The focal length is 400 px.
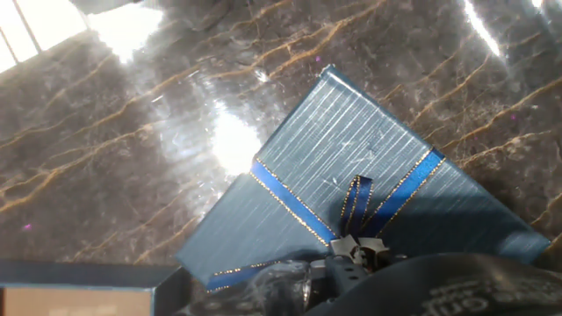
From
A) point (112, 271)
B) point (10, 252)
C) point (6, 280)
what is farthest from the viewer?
point (10, 252)

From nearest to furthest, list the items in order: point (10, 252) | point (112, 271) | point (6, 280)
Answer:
point (6, 280) < point (112, 271) < point (10, 252)

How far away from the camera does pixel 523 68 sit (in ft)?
1.068

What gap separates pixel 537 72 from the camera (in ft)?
1.068

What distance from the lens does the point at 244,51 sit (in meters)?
0.324

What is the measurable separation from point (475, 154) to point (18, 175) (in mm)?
368

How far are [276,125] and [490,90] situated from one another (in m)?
0.177

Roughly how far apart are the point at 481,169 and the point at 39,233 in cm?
35.8

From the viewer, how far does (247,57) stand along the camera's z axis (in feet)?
1.064

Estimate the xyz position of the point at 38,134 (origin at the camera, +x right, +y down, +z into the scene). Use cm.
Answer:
(-20.0, -2.1, 32.0)

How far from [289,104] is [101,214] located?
0.573 ft

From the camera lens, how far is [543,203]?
32.2 cm

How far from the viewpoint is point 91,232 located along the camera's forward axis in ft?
1.045

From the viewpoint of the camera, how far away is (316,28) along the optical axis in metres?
0.326

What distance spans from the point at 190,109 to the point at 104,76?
0.074 metres

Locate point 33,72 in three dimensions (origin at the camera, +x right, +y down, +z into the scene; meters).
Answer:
(-0.205, -0.071, 0.322)

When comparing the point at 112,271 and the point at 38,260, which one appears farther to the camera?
the point at 38,260

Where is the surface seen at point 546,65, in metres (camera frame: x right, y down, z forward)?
(0.212, -0.078, 0.326)

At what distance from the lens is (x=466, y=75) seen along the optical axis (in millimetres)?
325

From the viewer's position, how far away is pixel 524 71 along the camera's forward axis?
32.5cm

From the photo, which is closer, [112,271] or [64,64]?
[112,271]

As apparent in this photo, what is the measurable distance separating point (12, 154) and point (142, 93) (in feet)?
0.376

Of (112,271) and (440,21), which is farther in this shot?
(440,21)
